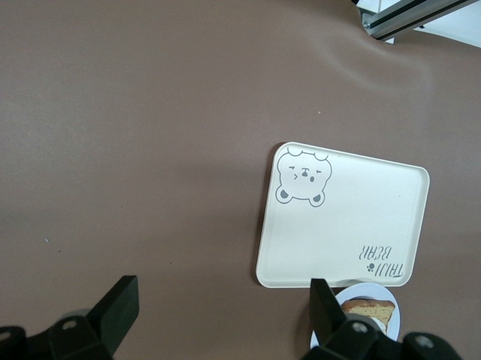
### how wide would u say the cream bear-printed tray is
around 26.6 centimeters

### How far does the cream bear-printed tray lie from the point of view of this shot?
around 57.6 centimeters

### Depth estimate for the plate @ (368, 290), please.
around 57.9 centimeters

